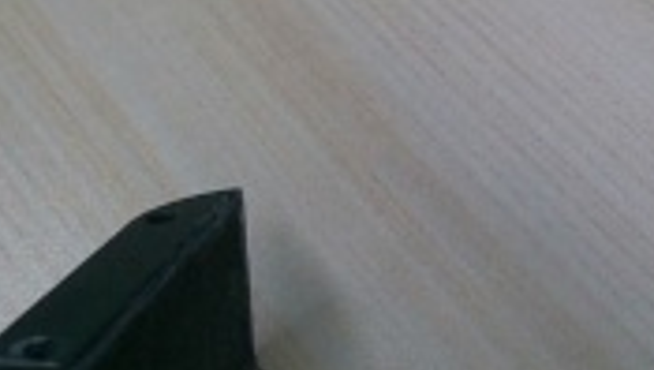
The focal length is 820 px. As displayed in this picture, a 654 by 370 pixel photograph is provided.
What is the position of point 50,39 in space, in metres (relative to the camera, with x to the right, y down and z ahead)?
(-0.042, -0.023, 0.138)

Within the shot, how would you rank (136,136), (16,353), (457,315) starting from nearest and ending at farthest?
1. (16,353)
2. (457,315)
3. (136,136)

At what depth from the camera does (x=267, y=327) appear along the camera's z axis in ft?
0.36

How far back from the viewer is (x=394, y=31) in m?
0.13

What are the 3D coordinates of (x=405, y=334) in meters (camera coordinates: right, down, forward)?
(0.010, 0.019, 0.105)

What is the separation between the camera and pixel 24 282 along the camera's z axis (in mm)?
118

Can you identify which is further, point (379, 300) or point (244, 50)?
point (244, 50)

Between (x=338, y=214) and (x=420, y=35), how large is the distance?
33 mm

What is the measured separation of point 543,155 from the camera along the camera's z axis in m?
0.11

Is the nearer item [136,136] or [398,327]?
[398,327]

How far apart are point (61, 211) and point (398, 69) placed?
52 millimetres

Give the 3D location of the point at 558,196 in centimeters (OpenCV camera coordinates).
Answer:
(3.2, 0.2, 11.0)

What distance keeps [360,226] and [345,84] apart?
0.02 metres

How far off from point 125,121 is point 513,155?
2.27 inches

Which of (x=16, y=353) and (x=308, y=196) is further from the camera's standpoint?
(x=308, y=196)

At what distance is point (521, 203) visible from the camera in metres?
0.11

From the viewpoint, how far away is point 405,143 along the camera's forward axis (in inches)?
4.65

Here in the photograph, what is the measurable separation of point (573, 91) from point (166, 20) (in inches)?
2.59

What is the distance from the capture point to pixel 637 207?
10.7cm

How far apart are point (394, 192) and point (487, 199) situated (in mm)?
13

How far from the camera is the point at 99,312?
68mm

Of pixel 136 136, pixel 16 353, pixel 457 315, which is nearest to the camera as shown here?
pixel 16 353

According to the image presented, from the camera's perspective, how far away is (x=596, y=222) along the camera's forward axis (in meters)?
0.11
